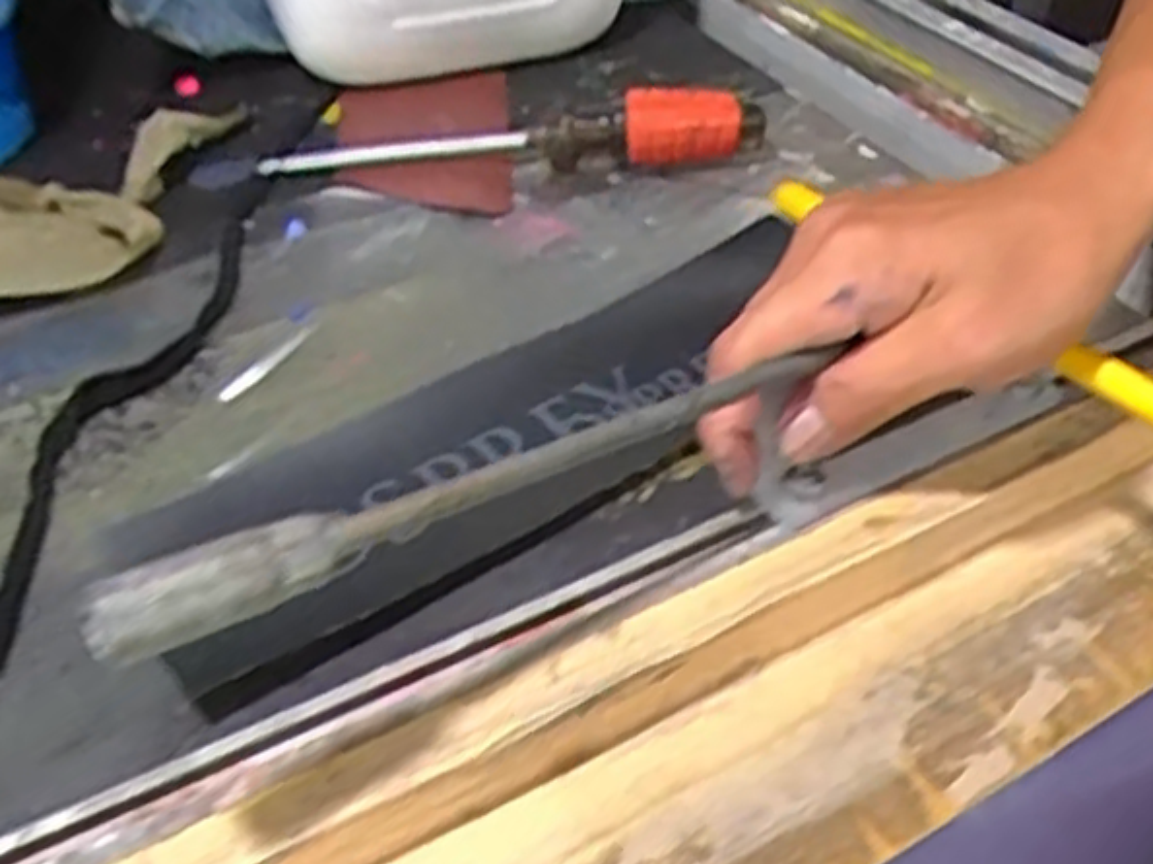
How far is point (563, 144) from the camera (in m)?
0.56
